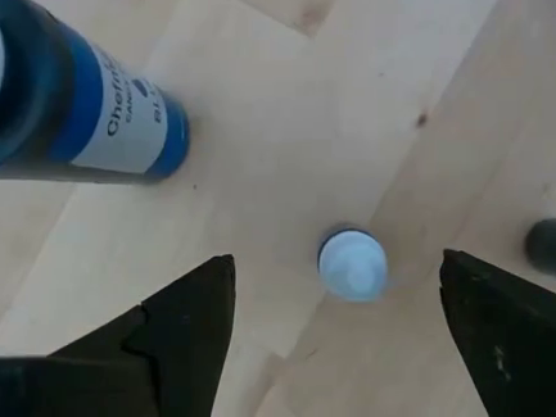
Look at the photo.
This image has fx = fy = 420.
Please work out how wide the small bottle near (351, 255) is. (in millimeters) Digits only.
20
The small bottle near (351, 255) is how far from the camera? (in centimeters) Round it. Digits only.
12
